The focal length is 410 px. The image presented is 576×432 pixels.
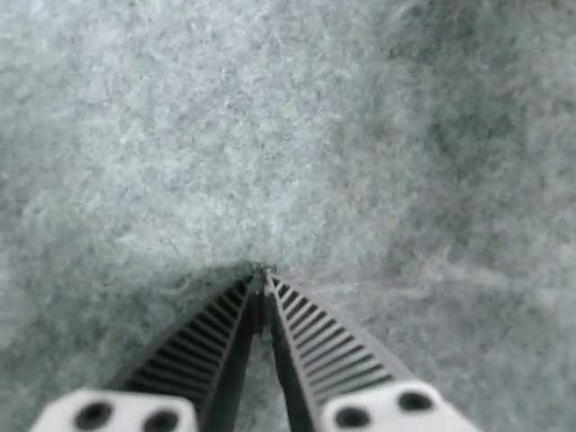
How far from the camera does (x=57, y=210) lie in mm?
132

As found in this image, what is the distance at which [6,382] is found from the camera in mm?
121

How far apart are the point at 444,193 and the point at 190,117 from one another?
0.09m

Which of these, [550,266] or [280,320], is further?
[550,266]

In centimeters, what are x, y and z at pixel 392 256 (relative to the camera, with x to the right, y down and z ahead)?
(3.2, 1.3, 12.4)

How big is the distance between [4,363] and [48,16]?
121mm

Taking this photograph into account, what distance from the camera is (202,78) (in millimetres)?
140

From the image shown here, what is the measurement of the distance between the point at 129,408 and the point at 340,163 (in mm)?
90

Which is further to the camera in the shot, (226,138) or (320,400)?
(226,138)

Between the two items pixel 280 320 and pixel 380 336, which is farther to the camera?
pixel 380 336

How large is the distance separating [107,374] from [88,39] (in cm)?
11.4

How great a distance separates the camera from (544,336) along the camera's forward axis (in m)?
0.12

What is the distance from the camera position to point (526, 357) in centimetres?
11.8

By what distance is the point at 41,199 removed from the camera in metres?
0.13

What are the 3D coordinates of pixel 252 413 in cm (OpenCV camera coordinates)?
(-1.0, 5.7, 11.8)

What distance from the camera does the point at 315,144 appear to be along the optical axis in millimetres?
133

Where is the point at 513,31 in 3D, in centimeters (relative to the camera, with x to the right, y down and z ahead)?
(7.7, -6.3, 13.9)

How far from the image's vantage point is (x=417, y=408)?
0.245 ft

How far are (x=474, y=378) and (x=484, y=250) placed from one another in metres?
0.04

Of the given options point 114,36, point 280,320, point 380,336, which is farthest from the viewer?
point 114,36

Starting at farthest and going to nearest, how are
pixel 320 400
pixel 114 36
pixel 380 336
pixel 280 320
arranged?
pixel 114 36 > pixel 380 336 > pixel 280 320 > pixel 320 400

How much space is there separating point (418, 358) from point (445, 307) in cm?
1.7

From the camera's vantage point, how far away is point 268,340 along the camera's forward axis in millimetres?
119
